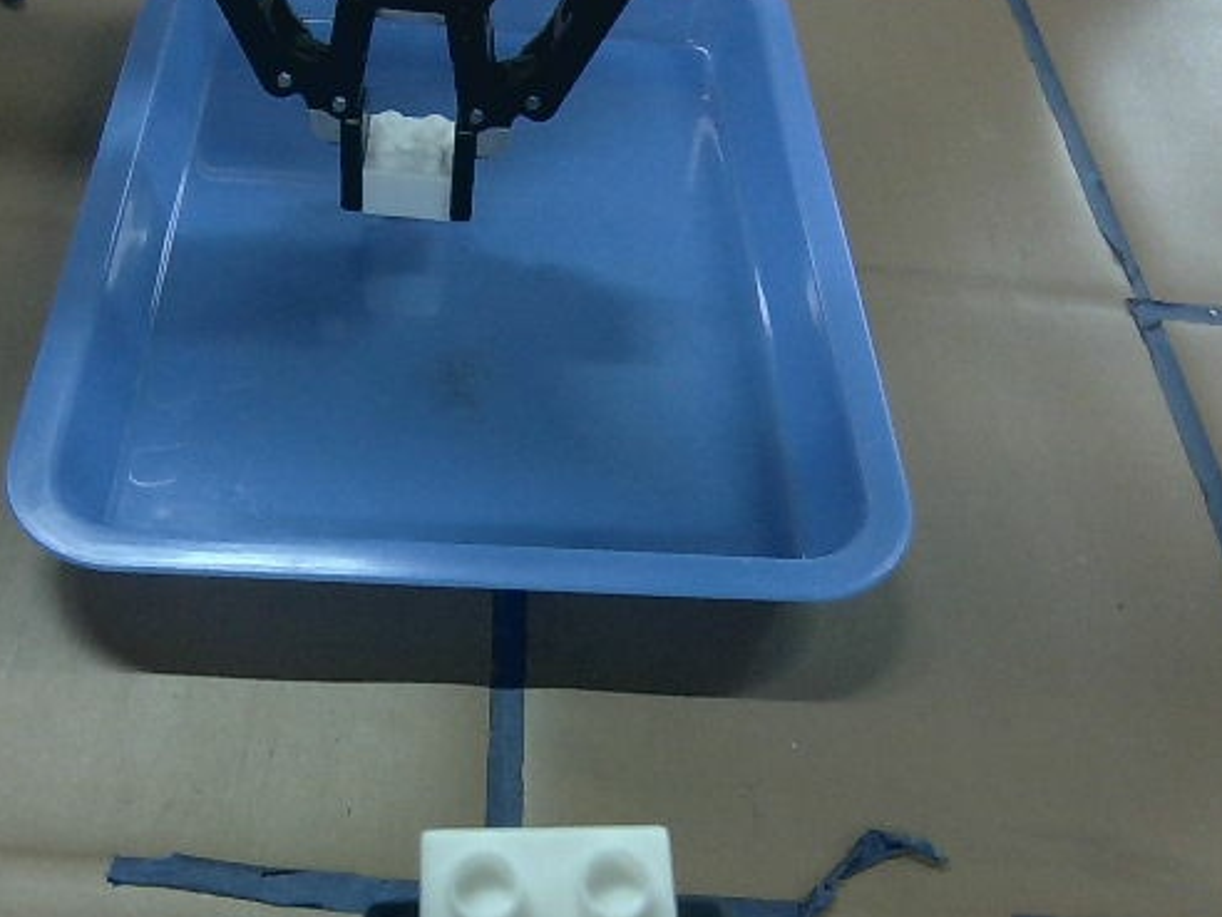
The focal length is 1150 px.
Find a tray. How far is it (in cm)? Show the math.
Location: (599, 386)
Endpoints: (63, 280), (855, 280)
Size in the image = 855 - 63 = 792 px
Actual size: about 26.5 cm
Depth = focal length * actual size / size in the image = 1150 * 26.5 / 792 = 38.5 cm
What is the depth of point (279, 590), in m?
0.347
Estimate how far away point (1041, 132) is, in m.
0.500
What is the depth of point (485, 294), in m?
0.422
